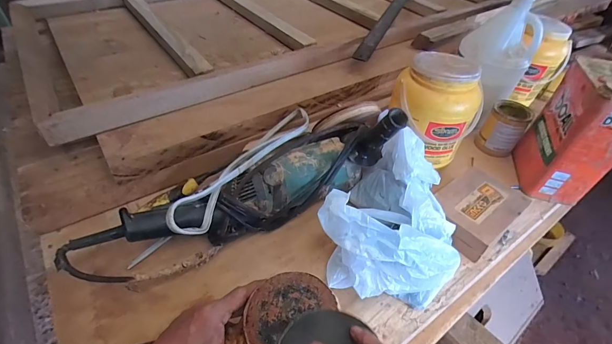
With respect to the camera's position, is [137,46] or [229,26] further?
[229,26]

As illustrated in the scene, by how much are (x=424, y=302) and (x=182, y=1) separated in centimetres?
107.5

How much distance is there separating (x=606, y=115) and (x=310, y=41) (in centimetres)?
61.3

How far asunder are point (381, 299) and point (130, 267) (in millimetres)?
389

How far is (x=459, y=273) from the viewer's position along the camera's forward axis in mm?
545

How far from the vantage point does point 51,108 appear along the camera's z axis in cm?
55.8

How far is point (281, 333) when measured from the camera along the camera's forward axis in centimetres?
35.6

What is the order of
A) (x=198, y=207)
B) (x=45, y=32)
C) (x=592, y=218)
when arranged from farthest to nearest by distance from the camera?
(x=592, y=218), (x=45, y=32), (x=198, y=207)

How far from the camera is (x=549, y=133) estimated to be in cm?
64.8

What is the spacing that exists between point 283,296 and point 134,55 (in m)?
0.70

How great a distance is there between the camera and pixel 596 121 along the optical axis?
550 millimetres

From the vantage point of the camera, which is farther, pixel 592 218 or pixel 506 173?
pixel 592 218

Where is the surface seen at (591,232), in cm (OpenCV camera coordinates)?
(147.7, 31.5, 171.2)

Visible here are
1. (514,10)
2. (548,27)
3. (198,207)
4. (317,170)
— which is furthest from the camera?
(548,27)

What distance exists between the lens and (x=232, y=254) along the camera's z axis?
0.54 meters

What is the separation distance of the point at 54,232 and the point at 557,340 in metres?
1.78

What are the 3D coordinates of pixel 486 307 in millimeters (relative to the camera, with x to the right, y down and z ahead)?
(702, 529, 1282)

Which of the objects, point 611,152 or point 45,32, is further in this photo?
point 45,32

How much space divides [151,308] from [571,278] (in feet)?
6.16

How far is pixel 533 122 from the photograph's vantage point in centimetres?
71.1

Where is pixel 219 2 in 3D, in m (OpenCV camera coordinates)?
(-0.285, -0.553, 1.075)

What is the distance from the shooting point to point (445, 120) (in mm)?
592

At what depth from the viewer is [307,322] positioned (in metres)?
0.37
